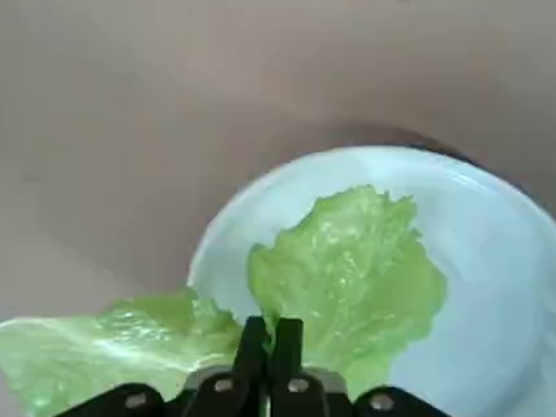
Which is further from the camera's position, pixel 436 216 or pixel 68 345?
pixel 436 216

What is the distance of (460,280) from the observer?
22.6cm

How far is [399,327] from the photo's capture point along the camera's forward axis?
158 mm

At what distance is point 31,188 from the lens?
0.266 metres

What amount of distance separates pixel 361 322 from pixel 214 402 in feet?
0.206

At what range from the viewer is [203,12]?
0.697 feet

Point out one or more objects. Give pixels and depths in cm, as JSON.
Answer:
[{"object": "crinkly light-green lettuce", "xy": [347, 271], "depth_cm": 15.6}, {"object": "flat pale grey plate", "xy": [535, 291], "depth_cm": 21.8}]

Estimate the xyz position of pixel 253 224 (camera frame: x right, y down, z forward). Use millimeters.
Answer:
(-10, 7, 216)

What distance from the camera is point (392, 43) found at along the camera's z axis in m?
0.203

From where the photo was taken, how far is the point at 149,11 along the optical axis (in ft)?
0.712

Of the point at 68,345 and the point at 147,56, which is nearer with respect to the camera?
the point at 68,345

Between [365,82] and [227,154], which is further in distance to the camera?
[227,154]

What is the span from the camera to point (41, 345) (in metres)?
0.144

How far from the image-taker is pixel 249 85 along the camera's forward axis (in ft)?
0.726

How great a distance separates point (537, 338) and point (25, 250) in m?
0.265

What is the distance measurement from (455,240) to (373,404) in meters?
0.130

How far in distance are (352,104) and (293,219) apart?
2.19 inches

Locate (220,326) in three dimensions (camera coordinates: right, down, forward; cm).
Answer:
(-1.7, 3.5, 15.3)
